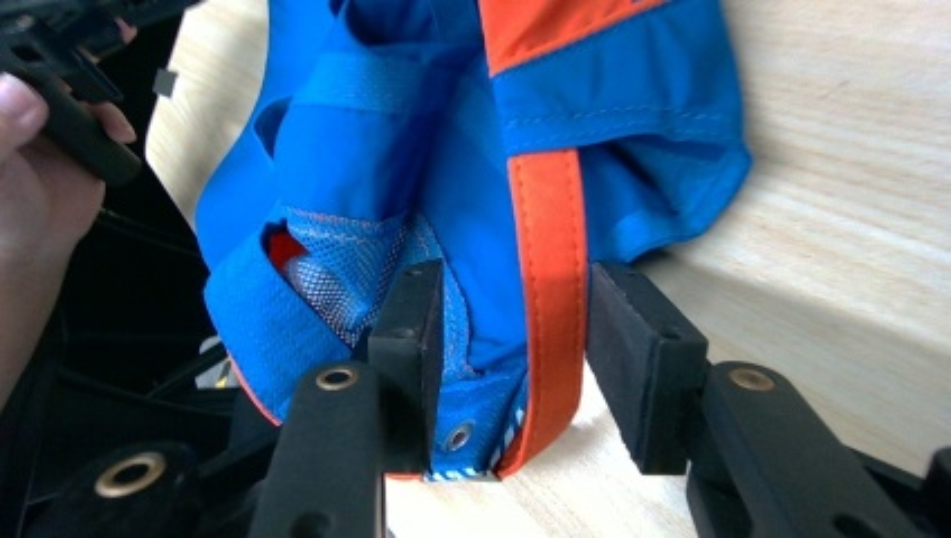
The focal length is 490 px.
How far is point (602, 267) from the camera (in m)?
0.089
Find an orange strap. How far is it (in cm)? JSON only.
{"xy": [550, 279], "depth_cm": 8.9}
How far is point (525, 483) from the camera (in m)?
0.132
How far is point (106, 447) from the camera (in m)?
0.400
